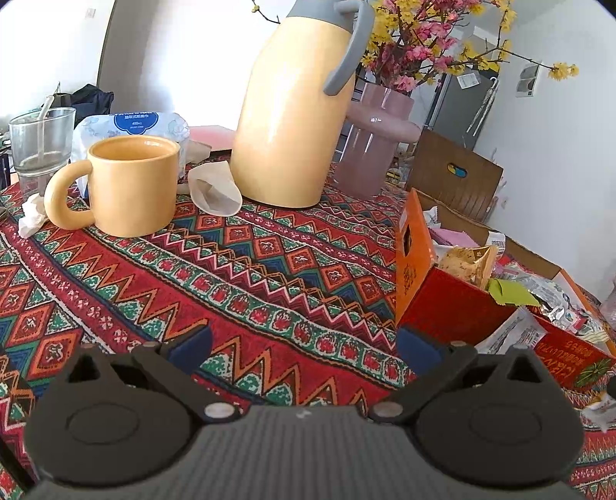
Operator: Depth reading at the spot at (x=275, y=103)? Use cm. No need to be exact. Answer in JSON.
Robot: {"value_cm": 30}
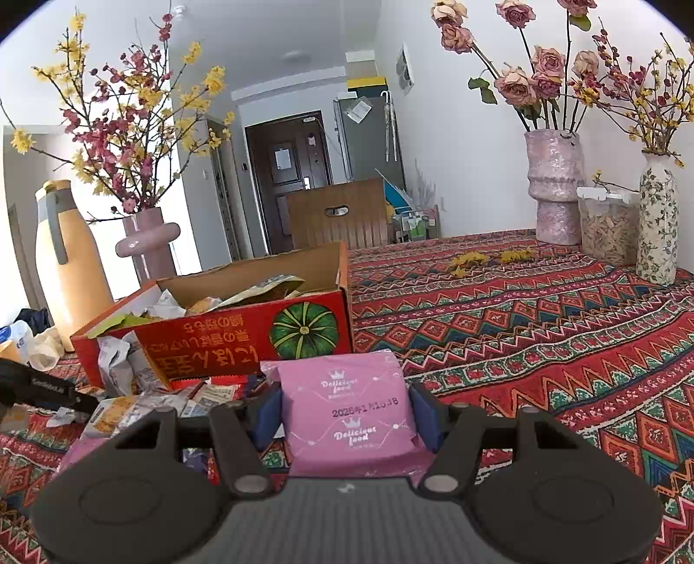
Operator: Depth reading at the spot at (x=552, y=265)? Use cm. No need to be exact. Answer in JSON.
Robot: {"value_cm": 43}
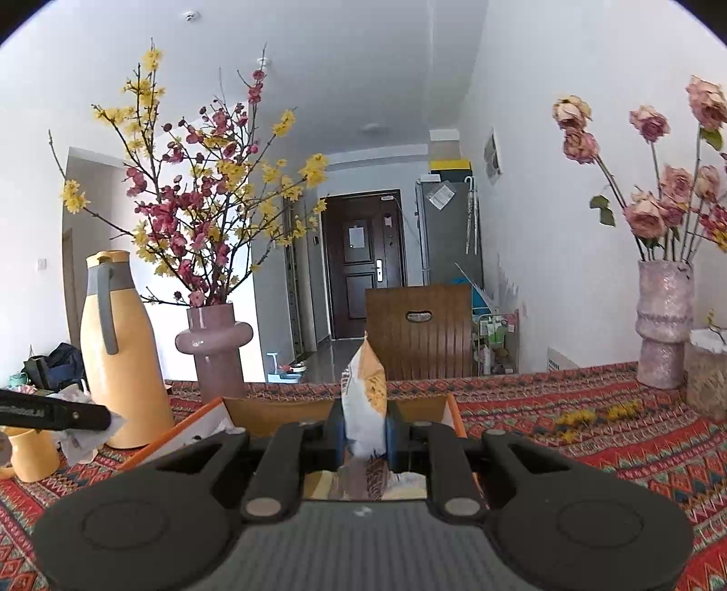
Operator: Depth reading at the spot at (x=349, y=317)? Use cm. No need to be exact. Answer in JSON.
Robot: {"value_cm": 495}
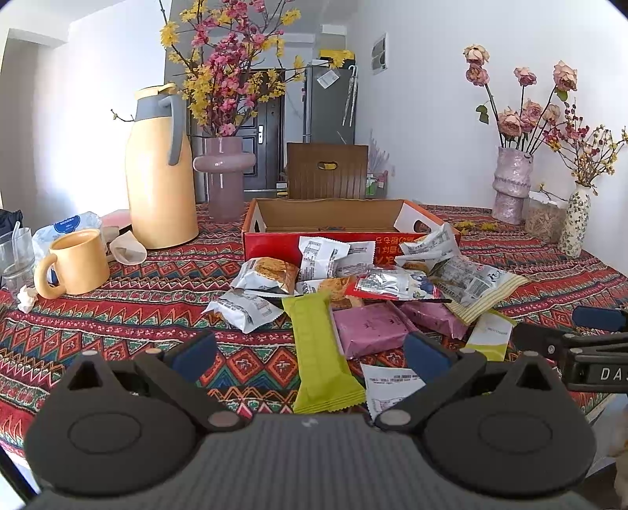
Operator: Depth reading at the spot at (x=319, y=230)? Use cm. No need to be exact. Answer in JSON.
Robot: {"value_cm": 61}
